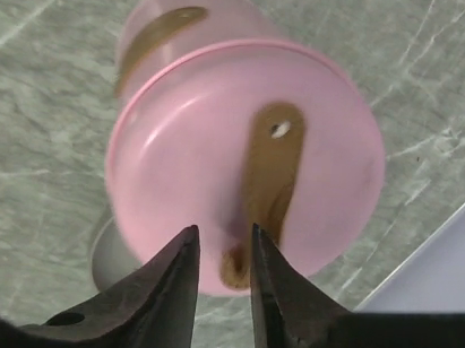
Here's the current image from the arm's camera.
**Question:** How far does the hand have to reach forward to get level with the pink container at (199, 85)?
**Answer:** 3.3 centimetres.

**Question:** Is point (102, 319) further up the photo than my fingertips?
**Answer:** No.

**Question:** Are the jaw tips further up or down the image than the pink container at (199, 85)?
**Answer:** Down.

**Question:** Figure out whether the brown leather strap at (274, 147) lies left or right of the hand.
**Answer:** Right.

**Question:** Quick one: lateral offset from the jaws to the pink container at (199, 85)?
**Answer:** 0.7 centimetres to the left.

